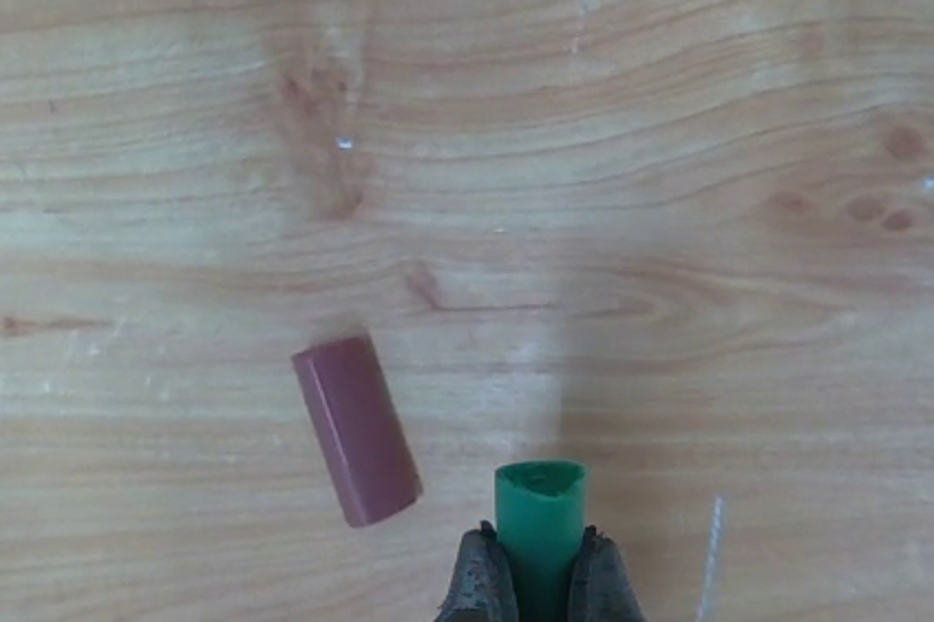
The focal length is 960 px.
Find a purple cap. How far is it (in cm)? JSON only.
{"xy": [338, 369], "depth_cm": 15.6}
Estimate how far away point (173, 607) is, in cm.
17.9
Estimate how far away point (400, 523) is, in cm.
16.9
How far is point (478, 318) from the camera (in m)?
0.159
